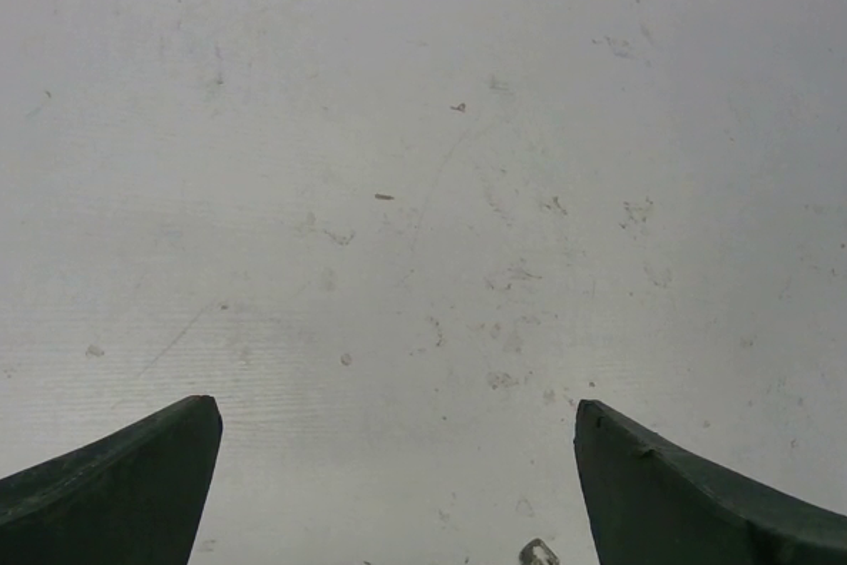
Lateral shift needed to align the end effector with the small silvery key @ (x=538, y=561)?
[A] right: 8 cm
[B] left: 8 cm
[A]

Can you tell how far the small silvery key @ (x=538, y=561) is from the camera?
[A] 26 cm
[B] 38 cm
[B]

